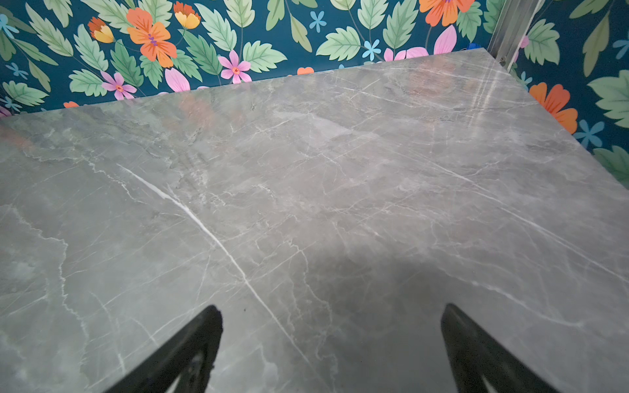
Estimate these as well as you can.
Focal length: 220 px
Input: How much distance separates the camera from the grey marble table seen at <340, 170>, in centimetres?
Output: That's 24.0 centimetres.
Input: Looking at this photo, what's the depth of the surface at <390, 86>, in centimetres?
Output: I'd say 32.4 centimetres.
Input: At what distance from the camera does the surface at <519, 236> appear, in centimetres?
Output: 17.5 centimetres.
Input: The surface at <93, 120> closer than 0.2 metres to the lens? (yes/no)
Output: no
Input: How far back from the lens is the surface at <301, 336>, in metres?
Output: I'd estimate 0.153 metres.
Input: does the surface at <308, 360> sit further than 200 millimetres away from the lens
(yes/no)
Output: no
